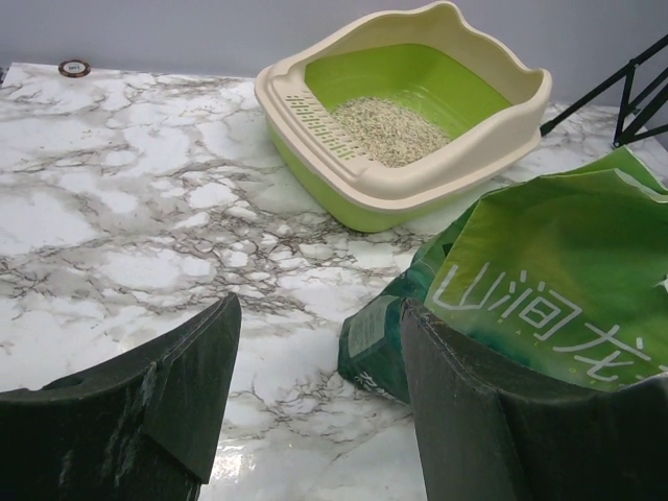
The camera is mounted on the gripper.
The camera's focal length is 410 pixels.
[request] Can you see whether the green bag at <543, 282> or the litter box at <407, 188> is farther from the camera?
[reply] litter box
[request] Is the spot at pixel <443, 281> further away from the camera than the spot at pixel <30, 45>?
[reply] no
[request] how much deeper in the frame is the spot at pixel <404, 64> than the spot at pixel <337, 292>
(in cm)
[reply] 20.2
